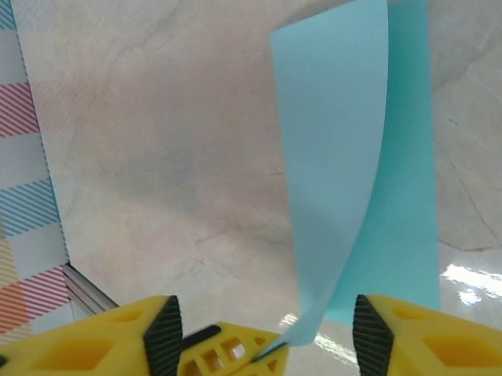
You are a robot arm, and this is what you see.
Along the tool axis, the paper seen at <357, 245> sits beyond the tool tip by 4.6 in.
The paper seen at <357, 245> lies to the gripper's right.
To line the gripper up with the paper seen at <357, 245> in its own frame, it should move 2.2 in to the right and 2.7 in down.
